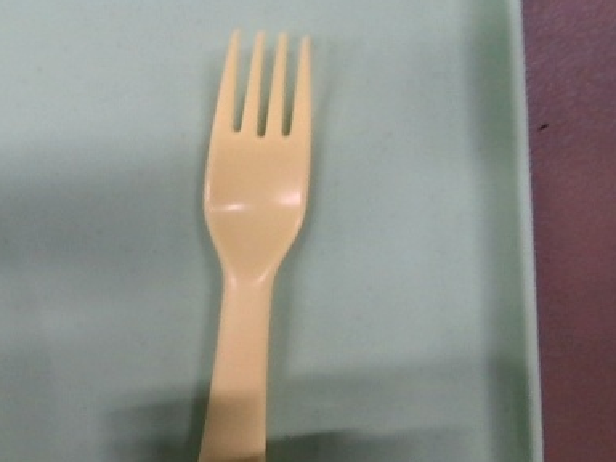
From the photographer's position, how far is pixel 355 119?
0.500 ft

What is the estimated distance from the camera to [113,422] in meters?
0.16

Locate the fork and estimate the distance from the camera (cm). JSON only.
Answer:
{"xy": [247, 331], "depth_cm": 15.3}

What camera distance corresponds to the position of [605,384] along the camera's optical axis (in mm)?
168

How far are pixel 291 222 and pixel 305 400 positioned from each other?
0.05m

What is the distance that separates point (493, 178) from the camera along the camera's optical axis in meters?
0.15

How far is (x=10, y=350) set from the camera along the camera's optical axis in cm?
15.8

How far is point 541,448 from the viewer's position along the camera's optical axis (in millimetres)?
159

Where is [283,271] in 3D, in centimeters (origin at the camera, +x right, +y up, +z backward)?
(-0.7, -1.0, -15.7)

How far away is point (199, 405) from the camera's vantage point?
0.530 feet

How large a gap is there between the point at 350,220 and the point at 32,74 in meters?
0.09

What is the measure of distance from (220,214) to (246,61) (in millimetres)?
37

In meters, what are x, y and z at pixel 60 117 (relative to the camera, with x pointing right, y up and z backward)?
(-0.062, 0.028, -0.150)

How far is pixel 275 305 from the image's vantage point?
0.521 feet

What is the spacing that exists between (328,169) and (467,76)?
39mm
